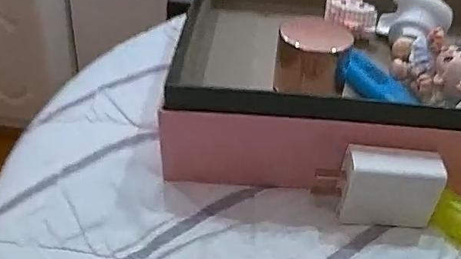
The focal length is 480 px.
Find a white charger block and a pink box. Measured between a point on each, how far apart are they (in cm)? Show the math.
White charger block: pixel (388, 186), depth ≈ 22.7 cm
Pink box: pixel (226, 131), depth ≈ 22.8 cm
Gap across the image ≈ 8.3 cm
Depth gap = 22.8 - 22.7 = 0.1 cm
Distance = sqrt(gap across the image^2 + depth gap^2) = sqrt(8.3^2 + 0.1^2) = 8.3 cm
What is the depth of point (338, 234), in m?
0.23
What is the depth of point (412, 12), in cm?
35.3
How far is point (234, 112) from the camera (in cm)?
22.3
